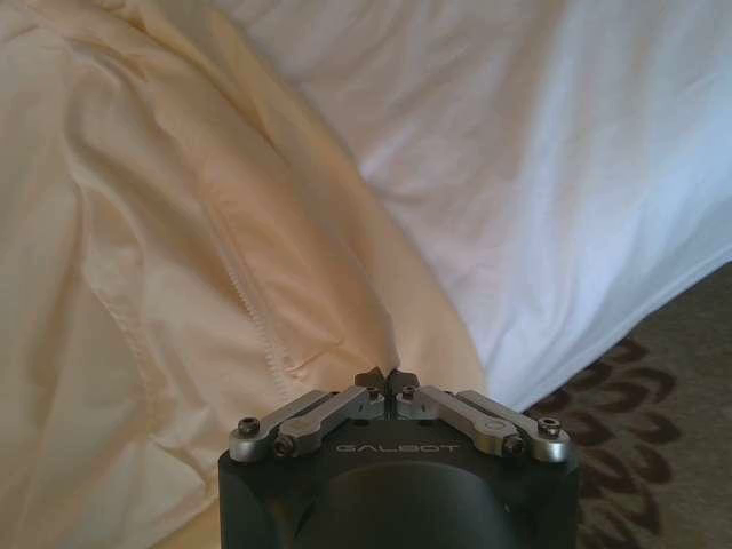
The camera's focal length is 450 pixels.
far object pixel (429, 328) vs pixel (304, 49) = Pixel (304, 49)
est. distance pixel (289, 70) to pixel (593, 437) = 692 mm
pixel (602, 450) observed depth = 694 mm
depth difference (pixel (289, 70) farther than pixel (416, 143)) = 60 mm
